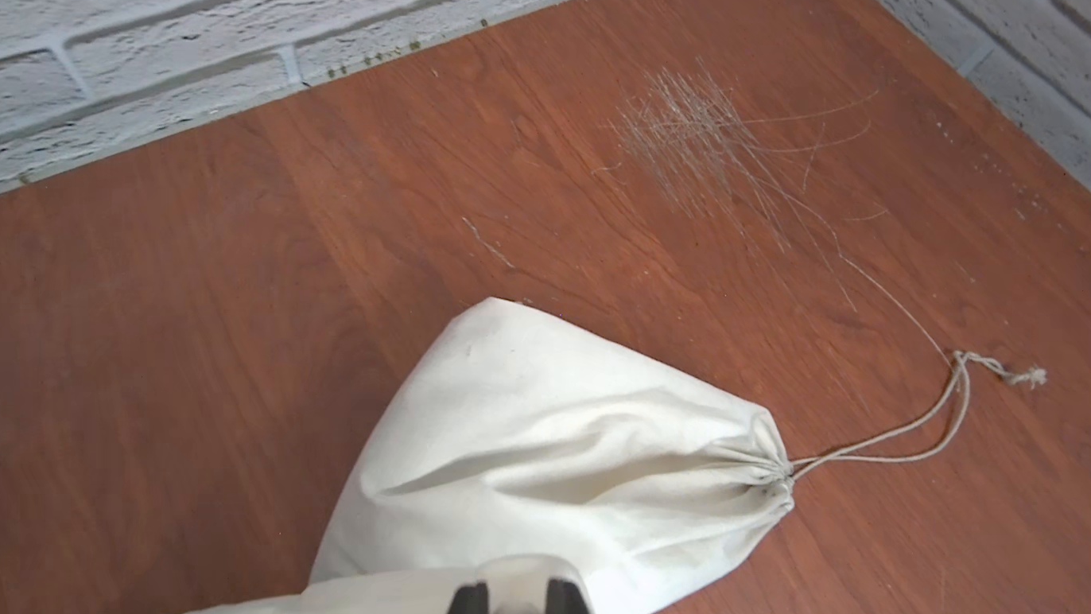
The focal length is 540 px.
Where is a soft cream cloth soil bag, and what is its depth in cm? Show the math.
Position in the image: (547, 444)
Edge pixels: (378, 425), (724, 575)
Span in pixels = sqrt((724 - 378)^2 + (575 - 425)^2) = 377 px
Physical span: about 17.0 cm
Distance from the camera = focal length * physical span / span in pixels = 540 * 17.0 / 377 = 24.4 cm
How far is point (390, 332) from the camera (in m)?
0.34
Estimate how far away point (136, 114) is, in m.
0.40
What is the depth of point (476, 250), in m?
0.37
